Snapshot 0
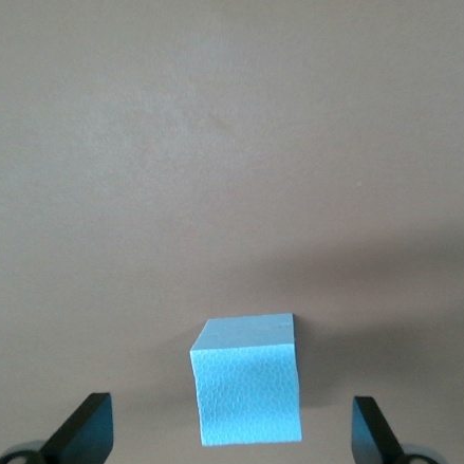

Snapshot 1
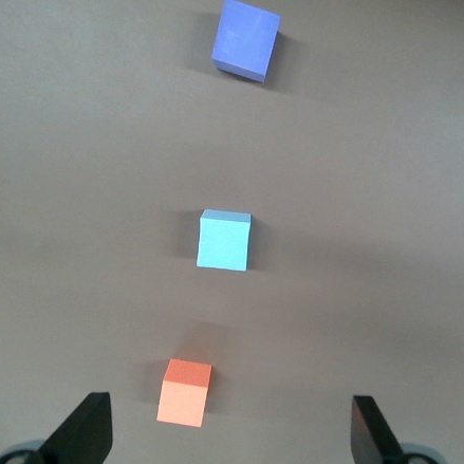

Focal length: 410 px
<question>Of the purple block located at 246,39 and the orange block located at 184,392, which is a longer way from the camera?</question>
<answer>The orange block</answer>
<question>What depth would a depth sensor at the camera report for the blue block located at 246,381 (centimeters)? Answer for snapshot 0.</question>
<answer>Roughly 22.3 centimeters</answer>
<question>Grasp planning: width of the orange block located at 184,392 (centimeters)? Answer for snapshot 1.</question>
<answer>Roughly 6.1 centimeters</answer>
